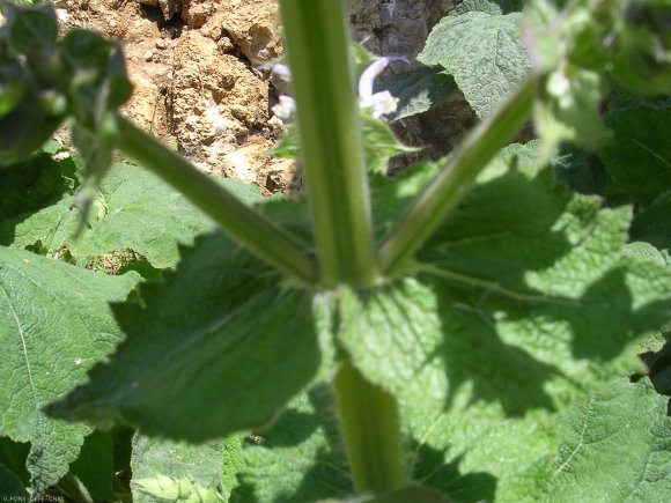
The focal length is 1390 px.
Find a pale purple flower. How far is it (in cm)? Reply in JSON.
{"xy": [375, 98], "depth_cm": 52.7}
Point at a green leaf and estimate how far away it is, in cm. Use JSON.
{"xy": [206, 350], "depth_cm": 40.0}
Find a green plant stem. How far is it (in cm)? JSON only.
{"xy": [220, 205], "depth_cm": 36.7}
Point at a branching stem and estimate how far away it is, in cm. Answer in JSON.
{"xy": [454, 178], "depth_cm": 36.7}
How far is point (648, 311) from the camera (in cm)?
38.8
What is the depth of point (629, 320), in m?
0.390
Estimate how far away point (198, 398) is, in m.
0.385
